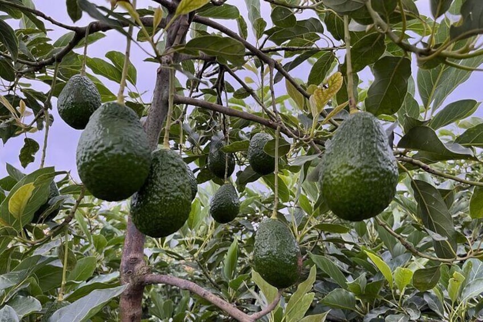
The fruit stem at 46,113 is at a depth of 0.967 meters.
A grasp on the avocado at 358,170 requires a jaw opening of about 0.077 meters.
Measured point to point, the yellowing leaf at 381,267 and the green leaf at 86,305 are 0.498 meters apart.
Seen from the camera, the yellowing leaf at 381,267 lies at a depth of 1.054 meters.
